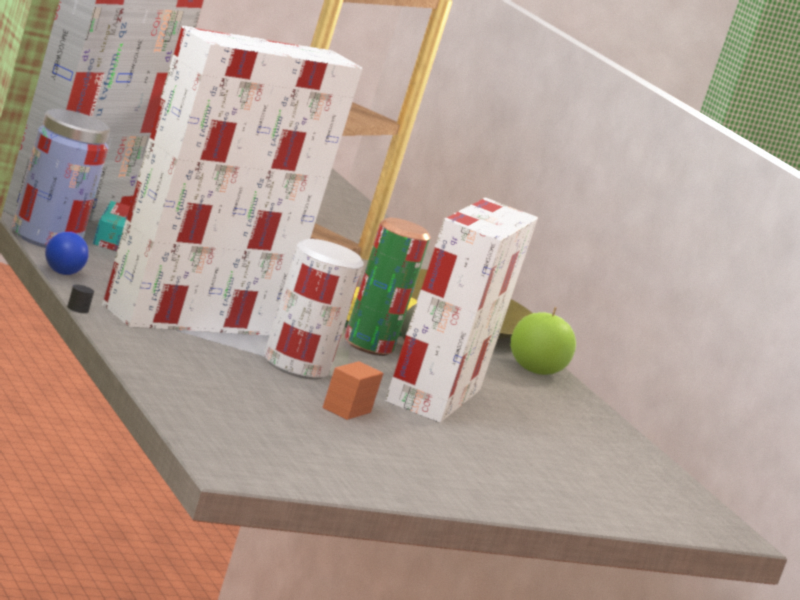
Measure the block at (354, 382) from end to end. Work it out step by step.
Actual span ≈ 5.6 cm
Edge pixels: (343, 417), (361, 363)
Span in pixels = √((361 - 343)² + (417 - 363)²) = 57 px
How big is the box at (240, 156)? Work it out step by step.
Actual span ≈ 29.1 cm
Edge pixels: (191, 330), (273, 41)
Span in pixels = √((273 - 191)² + (330 - 41)²) = 300 px
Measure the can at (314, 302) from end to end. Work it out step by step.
Actual span ≈ 13.1 cm
Edge pixels: (292, 375), (333, 244)
Span in pixels = √((333 - 292)² + (375 - 244)²) = 137 px
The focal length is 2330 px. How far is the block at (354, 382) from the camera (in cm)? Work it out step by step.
Distance from the camera = focal length · actual span / span in pixels = 2330 · 5.6 / 57 = 228.9 cm
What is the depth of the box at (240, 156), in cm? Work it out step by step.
Distance from the camera = focal length · actual span / span in pixels = 2330 · 29.1 / 300 = 226.0 cm
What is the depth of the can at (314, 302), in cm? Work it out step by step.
Distance from the camera = focal length · actual span / span in pixels = 2330 · 13.1 / 137 = 222.8 cm
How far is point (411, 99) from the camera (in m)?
2.660
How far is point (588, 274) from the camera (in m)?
2.888
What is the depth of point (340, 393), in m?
2.149
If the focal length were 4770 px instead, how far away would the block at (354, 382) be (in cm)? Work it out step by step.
Distance from the camera = focal length · actual span / span in pixels = 4770 · 5.6 / 57 = 468.6 cm
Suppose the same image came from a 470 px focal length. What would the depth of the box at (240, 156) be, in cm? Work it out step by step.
Distance from the camera = focal length · actual span / span in pixels = 470 · 29.1 / 300 = 45.6 cm
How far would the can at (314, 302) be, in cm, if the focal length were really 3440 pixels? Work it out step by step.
Distance from the camera = focal length · actual span / span in pixels = 3440 · 13.1 / 137 = 328.9 cm
